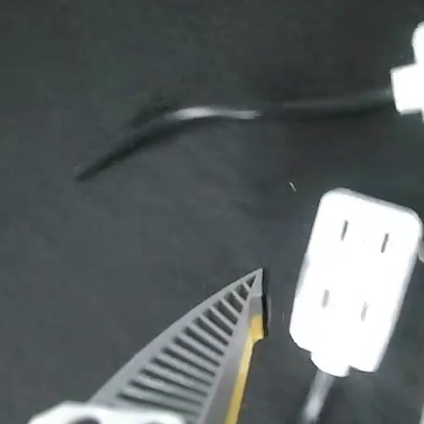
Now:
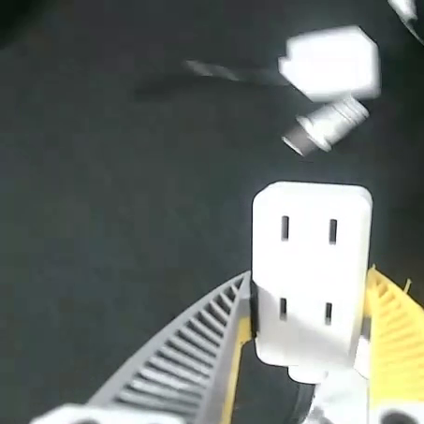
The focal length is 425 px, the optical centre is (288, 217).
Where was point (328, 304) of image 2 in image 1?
moved
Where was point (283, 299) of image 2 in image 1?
moved
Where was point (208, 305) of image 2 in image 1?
on the gripper
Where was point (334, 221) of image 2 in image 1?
moved
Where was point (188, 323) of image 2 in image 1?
on the gripper
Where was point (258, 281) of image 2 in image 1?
moved
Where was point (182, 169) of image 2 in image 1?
[162, 302]
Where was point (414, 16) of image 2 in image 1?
out of view
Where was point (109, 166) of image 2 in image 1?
[28, 305]
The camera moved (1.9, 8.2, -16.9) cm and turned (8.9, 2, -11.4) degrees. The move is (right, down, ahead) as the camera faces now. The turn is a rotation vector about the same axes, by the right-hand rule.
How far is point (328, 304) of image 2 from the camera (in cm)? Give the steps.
In image 1: it moved, so can't triangulate
Estimated depth ≈ 12.6 cm
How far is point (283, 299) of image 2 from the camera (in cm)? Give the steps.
In image 1: it moved, so can't triangulate
Estimated depth ≈ 12.9 cm
